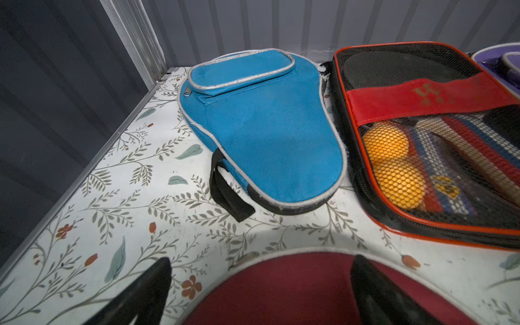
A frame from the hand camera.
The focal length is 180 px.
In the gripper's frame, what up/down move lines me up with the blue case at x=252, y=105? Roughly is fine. Go 2 in up.
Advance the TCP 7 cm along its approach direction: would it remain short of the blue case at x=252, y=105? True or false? True.
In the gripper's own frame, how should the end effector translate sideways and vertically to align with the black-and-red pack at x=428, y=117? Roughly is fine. Move 6 in right and 2 in up.
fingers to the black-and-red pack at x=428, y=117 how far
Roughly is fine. My estimate: 8 in.
